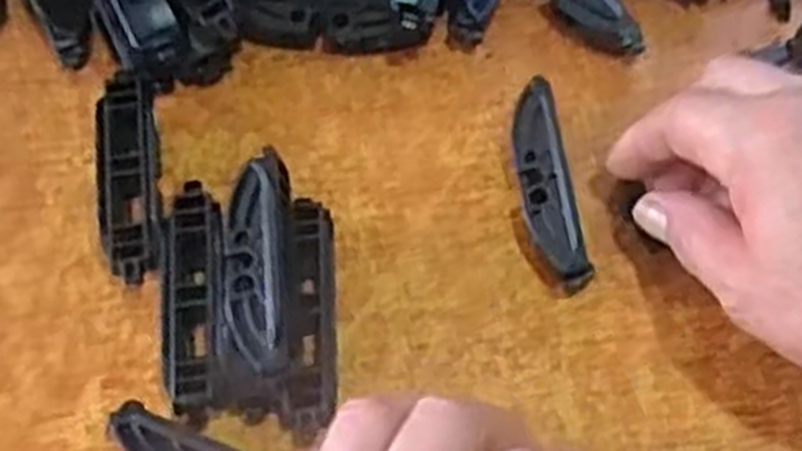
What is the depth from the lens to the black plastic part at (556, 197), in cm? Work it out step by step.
Edges: (524, 86), (572, 293)
Actual size across the view: about 7.5 cm
Size in the image = sqrt((572 - 524)^2 + (293 - 86)^2) = 212 px
Focal length: about 1100 px
Depth = focal length * actual size / size in the image = 1100 * 7.5 / 212 = 38.9 cm
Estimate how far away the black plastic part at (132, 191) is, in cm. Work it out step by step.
Edges: (126, 73), (132, 285)
Actual size across the view: about 7.4 cm
Size in the image = sqrt((132 - 126)^2 + (285 - 73)^2) = 212 px
Depth = focal length * actual size / size in the image = 1100 * 7.4 / 212 = 38.4 cm
